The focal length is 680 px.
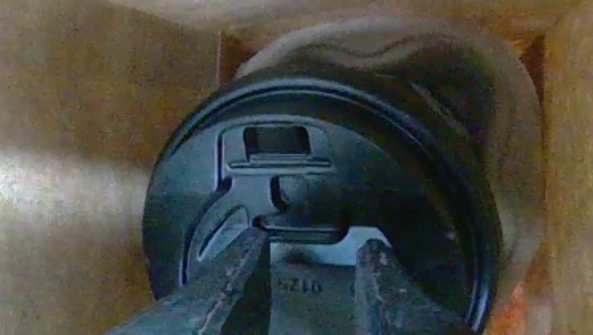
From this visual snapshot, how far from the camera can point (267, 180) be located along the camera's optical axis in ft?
0.50

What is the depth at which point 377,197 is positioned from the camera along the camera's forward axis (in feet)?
0.48

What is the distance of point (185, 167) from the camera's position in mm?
158

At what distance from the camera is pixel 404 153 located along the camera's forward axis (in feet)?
0.47

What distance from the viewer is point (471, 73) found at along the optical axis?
17.4cm

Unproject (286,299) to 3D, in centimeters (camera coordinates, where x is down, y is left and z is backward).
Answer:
(3.0, 0.2, -15.5)

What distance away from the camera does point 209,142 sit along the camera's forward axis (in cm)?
15.4

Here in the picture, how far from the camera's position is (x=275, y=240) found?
6.03 inches

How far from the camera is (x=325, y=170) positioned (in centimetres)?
14.7

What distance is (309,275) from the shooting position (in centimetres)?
15.3

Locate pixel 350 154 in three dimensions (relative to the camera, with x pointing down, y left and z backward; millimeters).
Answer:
(-3, -12, -143)
